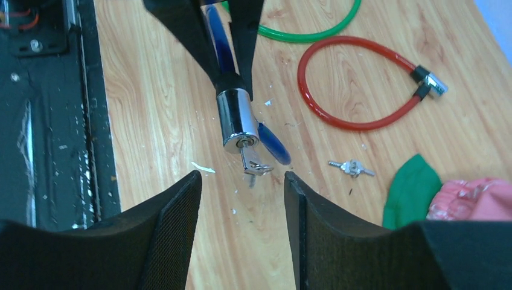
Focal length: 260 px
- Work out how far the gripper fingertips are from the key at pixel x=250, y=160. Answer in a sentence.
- Distance is 0.017 m.
